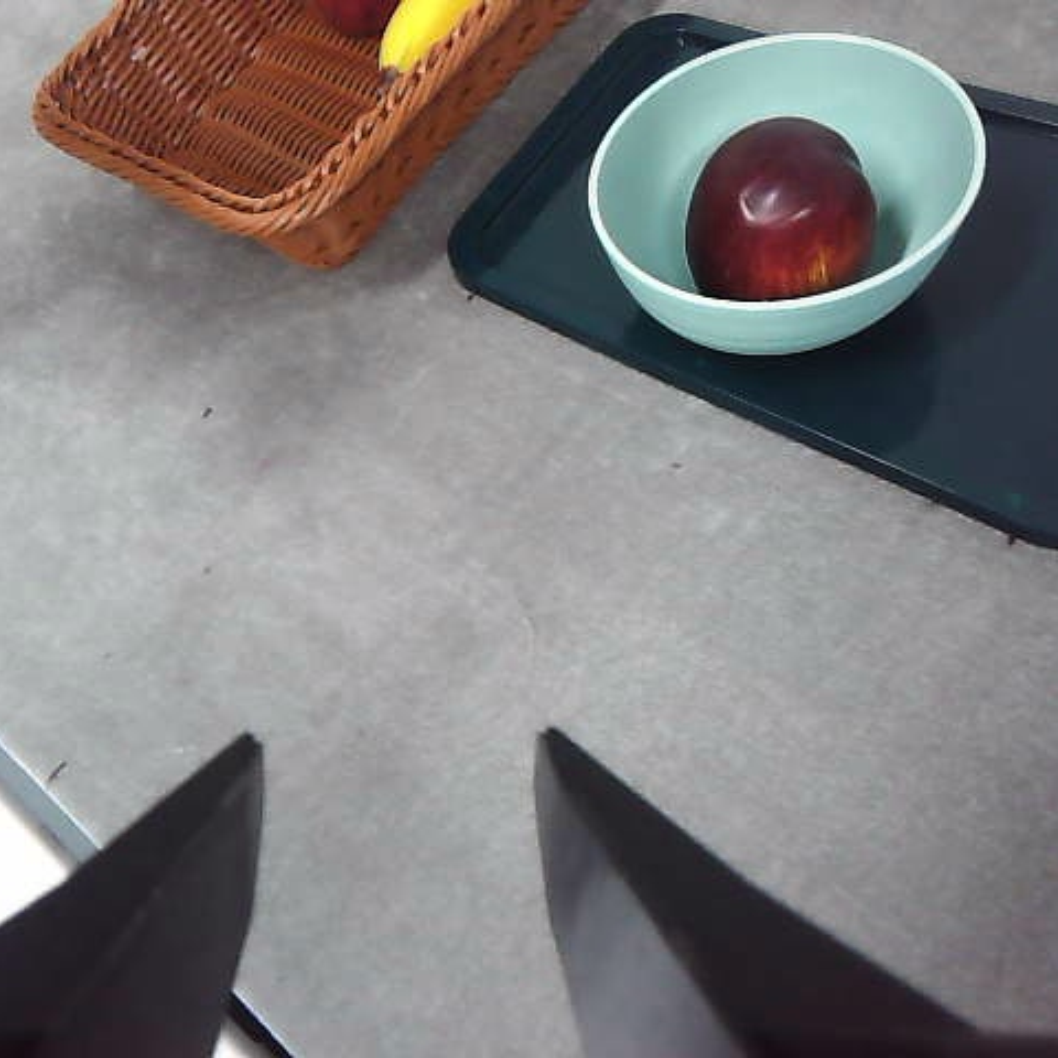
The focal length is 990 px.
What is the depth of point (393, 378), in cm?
40.4
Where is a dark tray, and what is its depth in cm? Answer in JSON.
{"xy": [953, 397], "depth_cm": 32.6}
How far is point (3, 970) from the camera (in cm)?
7.3
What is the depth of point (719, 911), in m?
0.08
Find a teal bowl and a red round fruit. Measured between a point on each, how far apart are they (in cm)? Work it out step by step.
Teal bowl: pixel (913, 131), depth ≈ 33.2 cm
Red round fruit: pixel (781, 225), depth ≈ 31.5 cm
Gap in the image plane ≈ 6.2 cm
Depth gap = 33.2 − 31.5 = 1.7 cm
Straight-line distance = √(gap in the image plane² + depth gap²) = √(6.2² + 1.7²) = 6.4 cm
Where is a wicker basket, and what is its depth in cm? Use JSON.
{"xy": [261, 120], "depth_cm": 49.5}
